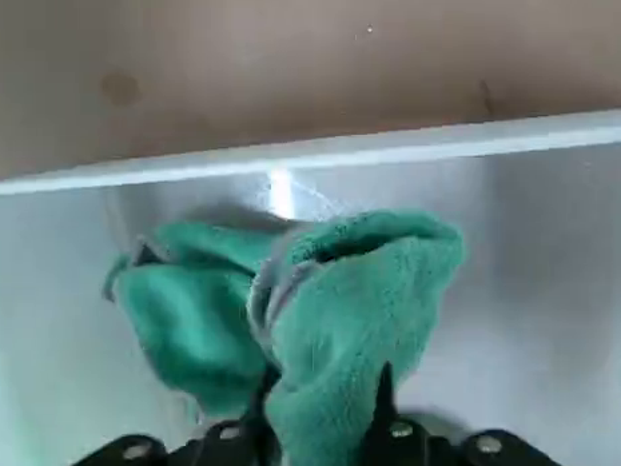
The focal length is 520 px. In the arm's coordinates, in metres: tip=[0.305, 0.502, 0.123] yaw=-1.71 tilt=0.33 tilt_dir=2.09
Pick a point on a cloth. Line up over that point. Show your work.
Cloth: at (334, 299)
Spot straight below the gripper: (330, 383)
Offset right in the image ≈ 0.007 m
Offset up in the image ≈ 0.037 m
Image right, in the arm's axes = (cos(yaw), sin(yaw)) = (cos(-1.71), sin(-1.71)) = (-0.139, -0.990)
Image up, in the arm's axes = (-sin(yaw), cos(yaw)) = (0.990, -0.139)
Move = offset right * image right + offset up * image up = 0.007 * (-0.139, -0.990) + 0.037 * (0.990, -0.139) = (0.036, -0.012) m
Target = tip + move = (0.305, 0.502) + (0.036, -0.012) = (0.341, 0.490) m
Length of the move = sqrt(0.036^2 + (-0.012)^2) = 0.038 m
Lined up before moving (within 0.02 m)? 0.038 >= 0.02, so no
